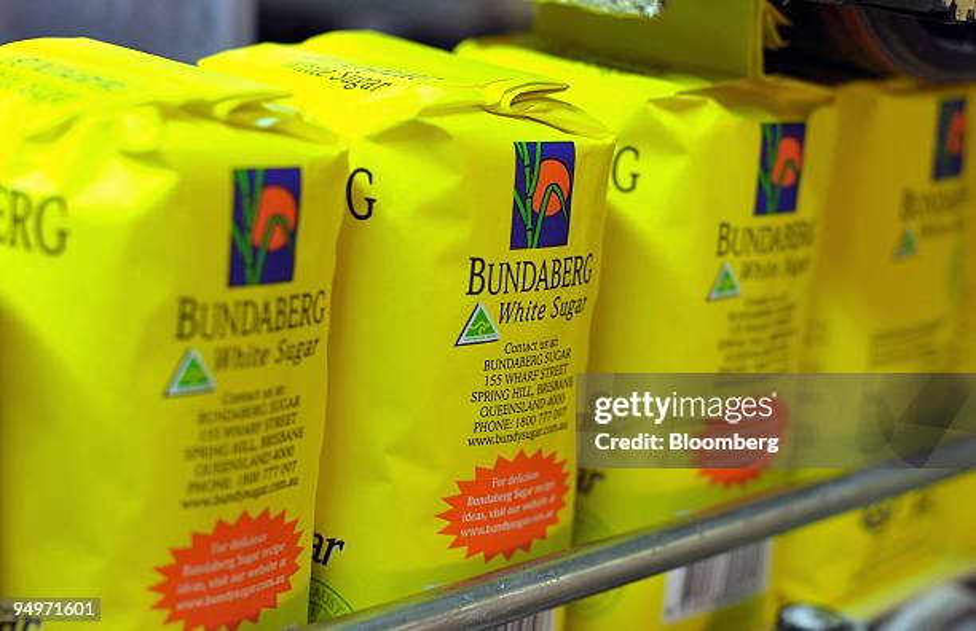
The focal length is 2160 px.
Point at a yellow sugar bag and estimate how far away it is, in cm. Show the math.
Position in the image: (447, 309)
Edges: (442, 51), (447, 582)
Size in pixels = √((447 - 442)² + (582 - 51)²) = 531 px
True size ≈ 15.5 cm
Depth = focal length · true size / size in pixels = 2160 · 15.5 / 531 = 63.1 cm
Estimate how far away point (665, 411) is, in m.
0.706
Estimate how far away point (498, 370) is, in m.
0.634
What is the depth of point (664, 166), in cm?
69.0
